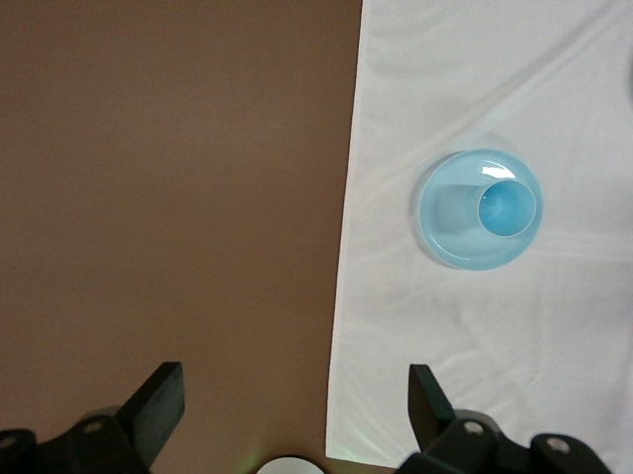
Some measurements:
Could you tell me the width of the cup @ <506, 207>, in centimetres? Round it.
around 7 centimetres
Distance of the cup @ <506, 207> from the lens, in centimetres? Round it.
around 55 centimetres
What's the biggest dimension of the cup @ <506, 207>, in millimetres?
around 137 millimetres
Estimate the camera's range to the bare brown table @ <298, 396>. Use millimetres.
around 660 millimetres
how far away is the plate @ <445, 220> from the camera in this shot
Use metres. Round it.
around 0.59 metres
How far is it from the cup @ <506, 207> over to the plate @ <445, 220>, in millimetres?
around 88 millimetres
